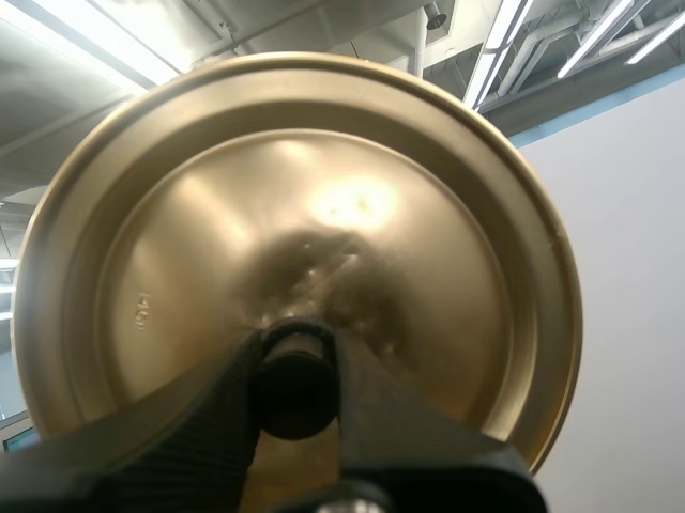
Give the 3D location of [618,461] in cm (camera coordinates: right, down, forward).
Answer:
(27.8, 21.4, 42.7)

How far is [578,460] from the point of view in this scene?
433 millimetres

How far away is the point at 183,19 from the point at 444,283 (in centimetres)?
227.5

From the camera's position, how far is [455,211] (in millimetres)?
151

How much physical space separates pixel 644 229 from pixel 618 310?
8.7cm

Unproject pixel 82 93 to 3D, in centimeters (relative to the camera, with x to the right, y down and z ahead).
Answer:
(-141.0, -85.7, 217.4)

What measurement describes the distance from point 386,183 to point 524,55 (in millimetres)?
4055

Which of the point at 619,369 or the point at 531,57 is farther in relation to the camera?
the point at 531,57

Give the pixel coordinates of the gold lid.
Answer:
(343, 202)

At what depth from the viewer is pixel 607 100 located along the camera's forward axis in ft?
13.238

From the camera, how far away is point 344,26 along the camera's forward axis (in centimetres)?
237.2

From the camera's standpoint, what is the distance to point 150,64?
1.760 metres

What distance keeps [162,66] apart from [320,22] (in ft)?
3.098

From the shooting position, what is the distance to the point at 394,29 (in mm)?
2856

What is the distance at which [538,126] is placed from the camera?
164.23 inches

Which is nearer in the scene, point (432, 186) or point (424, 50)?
point (432, 186)

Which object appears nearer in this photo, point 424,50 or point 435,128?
point 435,128

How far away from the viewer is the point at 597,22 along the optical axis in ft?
9.945
